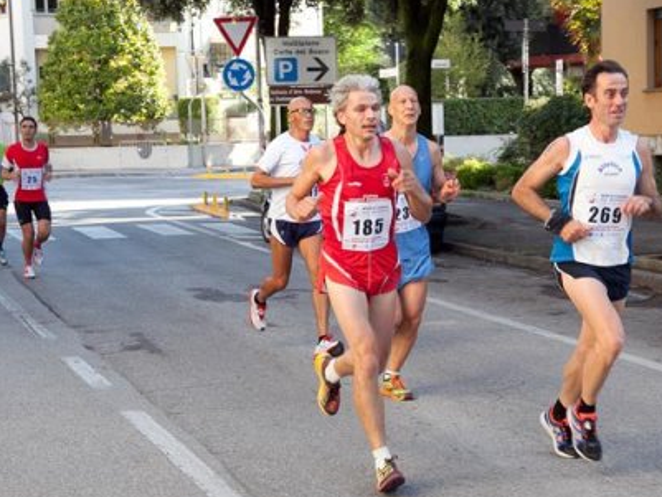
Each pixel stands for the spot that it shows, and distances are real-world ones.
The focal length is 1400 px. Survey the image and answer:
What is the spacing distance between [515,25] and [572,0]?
20542mm

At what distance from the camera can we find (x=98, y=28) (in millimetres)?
55286

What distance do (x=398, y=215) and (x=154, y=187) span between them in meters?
33.0

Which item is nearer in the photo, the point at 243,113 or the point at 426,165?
the point at 426,165

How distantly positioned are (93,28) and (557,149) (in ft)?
165

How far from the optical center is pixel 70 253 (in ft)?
63.9

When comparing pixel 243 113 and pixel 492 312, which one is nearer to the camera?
pixel 492 312

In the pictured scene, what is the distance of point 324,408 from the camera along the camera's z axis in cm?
710

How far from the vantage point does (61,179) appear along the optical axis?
49.7 m

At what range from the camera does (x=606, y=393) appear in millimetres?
8668

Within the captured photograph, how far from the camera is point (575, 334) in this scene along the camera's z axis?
37.3ft

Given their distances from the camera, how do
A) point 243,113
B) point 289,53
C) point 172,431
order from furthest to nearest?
point 243,113 > point 289,53 > point 172,431

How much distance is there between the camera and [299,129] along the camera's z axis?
10764 millimetres

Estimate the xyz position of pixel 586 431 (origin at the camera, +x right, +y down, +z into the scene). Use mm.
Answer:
(1258, 901, 6866)

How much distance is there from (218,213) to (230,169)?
2822 cm

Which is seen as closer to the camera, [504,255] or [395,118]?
[395,118]

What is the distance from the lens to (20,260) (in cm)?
1854

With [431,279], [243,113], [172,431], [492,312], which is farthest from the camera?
[243,113]

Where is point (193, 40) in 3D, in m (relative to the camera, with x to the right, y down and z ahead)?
(-6.34, -9.62, 64.91)

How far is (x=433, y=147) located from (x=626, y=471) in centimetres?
272

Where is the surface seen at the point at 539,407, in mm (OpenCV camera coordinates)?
(1239, 944, 8318)

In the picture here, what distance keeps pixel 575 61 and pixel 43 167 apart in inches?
1883

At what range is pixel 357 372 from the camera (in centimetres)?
631
